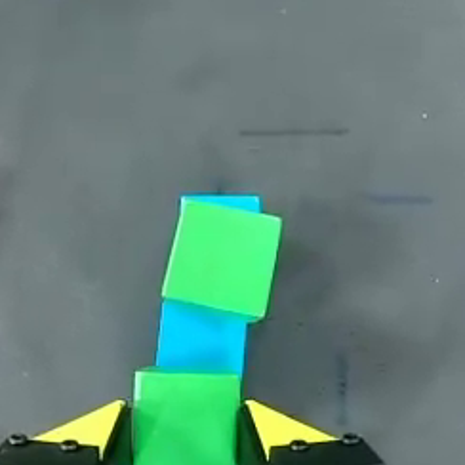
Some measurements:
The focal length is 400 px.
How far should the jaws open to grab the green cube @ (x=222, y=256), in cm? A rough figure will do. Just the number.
3
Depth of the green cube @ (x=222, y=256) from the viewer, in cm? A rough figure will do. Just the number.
11
